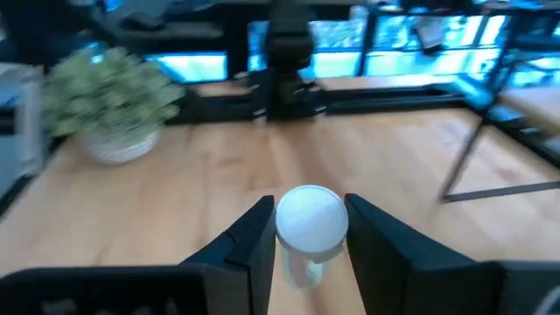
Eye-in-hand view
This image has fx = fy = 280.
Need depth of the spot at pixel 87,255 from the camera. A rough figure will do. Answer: Roughly 28 centimeters.
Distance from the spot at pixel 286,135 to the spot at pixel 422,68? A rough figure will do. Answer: Roughly 324 centimeters.
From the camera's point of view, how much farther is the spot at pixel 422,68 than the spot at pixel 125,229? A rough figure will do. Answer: Roughly 286 centimeters.
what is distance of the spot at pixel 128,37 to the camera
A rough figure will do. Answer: Roughly 71 centimeters.
